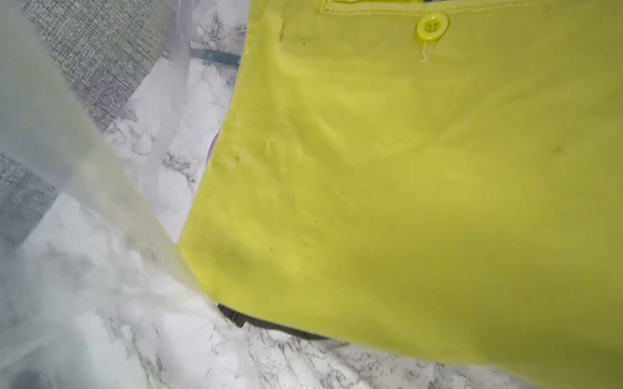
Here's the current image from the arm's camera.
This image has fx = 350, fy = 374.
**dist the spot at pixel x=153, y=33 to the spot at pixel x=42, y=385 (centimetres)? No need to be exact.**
41

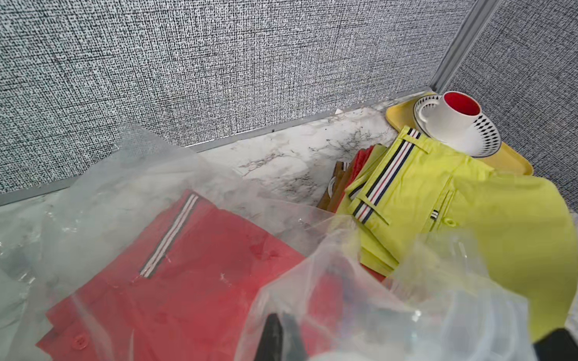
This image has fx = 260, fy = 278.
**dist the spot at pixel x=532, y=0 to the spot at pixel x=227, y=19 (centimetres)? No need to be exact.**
68

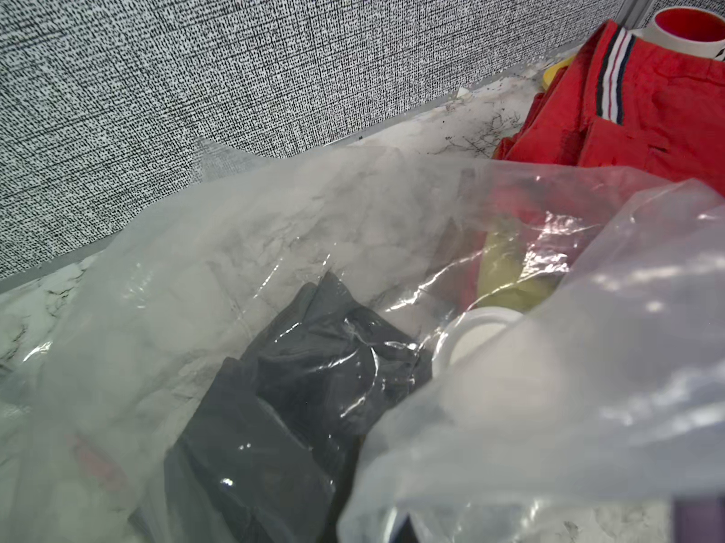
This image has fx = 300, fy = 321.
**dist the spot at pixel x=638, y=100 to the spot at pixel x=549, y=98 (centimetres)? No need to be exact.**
7

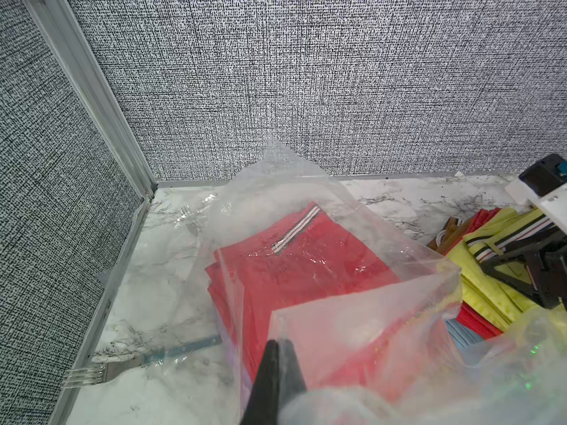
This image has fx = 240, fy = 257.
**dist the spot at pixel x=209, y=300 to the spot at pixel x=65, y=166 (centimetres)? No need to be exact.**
32

